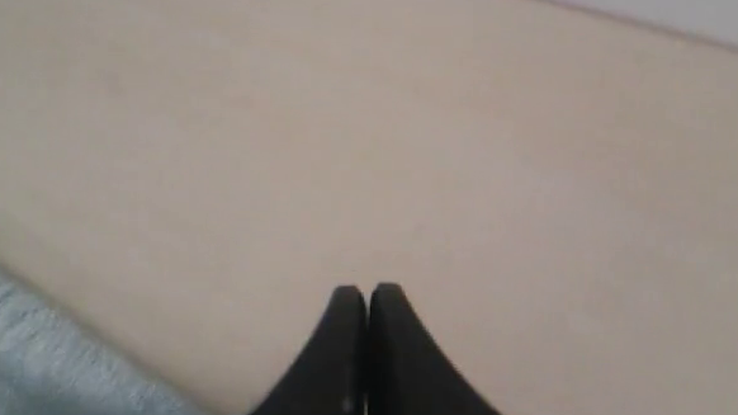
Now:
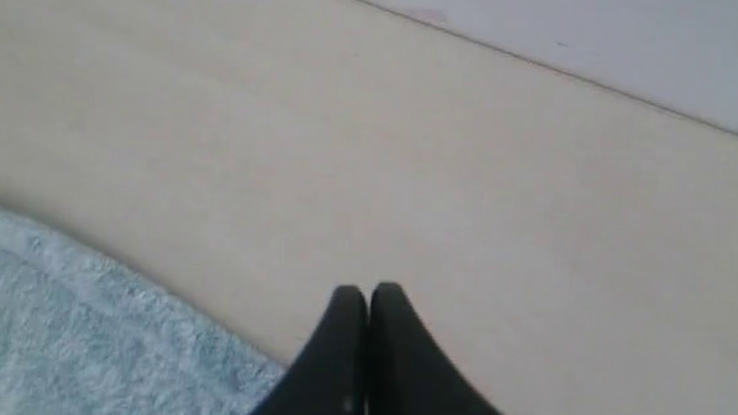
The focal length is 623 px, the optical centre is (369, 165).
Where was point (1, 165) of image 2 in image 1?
[50, 136]
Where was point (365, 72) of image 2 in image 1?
[378, 22]
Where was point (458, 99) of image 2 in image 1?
[467, 39]
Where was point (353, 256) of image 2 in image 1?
[380, 192]
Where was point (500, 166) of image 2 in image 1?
[511, 99]
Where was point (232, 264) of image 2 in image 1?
[270, 208]
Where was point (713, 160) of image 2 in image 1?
[711, 75]
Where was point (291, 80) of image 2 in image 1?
[309, 35]
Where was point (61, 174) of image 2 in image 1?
[106, 140]
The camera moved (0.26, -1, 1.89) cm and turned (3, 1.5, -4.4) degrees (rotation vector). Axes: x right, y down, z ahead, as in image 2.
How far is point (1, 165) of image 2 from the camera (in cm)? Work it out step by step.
In image 1: (50, 136)
Lens distortion: small
Corrected for the turn = (50, 136) rotated by (-3, -1.5, 4.4) degrees = (32, 143)
Disparity in x = 32 - 1 = 31 px
Pixels from centre = 32 - 369 = -337 px
Depth = (focal length × move right - pixels from centre × move ahead) / disparity = (623 × 0.26 - (-337) × 1.89) / 31 = (161.98 - (-636.93)) / 31 = 798.91 / 31 = 25.8 cm
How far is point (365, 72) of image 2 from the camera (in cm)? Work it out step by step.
In image 1: (378, 22)
Lens distortion: small
Corrected for the turn = (378, 22) rotated by (-3, -1.5, 4.4) degrees = (371, 56)
Disparity in y = 56 - 72 = -16 px
Pixels from centre = 56 - 165 = -109 px
Depth = (focal length × move down - pixels from centre × move ahead) / disparity = (623 × (-1) - (-109) × 1.89) / (-16) = (-623 - (-206.01)) / (-16) = -416.99 / (-16) = 26.1 cm
